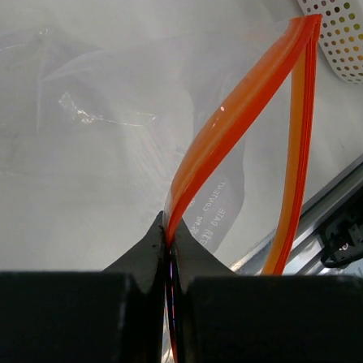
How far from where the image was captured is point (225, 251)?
354 mm

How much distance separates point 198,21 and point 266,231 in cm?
24.3

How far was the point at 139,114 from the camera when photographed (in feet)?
0.99

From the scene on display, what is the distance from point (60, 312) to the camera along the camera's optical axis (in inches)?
1.22

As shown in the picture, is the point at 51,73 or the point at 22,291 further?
the point at 51,73

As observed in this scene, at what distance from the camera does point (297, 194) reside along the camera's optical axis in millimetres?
165

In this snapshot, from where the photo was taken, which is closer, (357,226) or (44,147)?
(44,147)

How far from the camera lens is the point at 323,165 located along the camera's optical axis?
1.327ft

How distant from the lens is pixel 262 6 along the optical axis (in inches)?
13.79

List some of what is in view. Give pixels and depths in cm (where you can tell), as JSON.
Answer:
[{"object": "clear zip-top bag", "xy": [72, 104]}, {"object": "zipper", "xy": [234, 120], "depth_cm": 10.9}]

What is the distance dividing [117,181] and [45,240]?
8.3 centimetres

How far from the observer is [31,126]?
263 millimetres

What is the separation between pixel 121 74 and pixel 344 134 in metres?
0.30

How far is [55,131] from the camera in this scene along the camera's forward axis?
0.27m

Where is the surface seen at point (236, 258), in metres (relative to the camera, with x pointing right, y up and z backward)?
(0.061, -0.086, -0.361)

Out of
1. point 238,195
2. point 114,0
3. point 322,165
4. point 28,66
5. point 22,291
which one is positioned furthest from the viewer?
point 322,165

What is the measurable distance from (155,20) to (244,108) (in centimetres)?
23.7

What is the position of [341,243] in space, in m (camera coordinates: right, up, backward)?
(0.203, -0.078, -0.407)
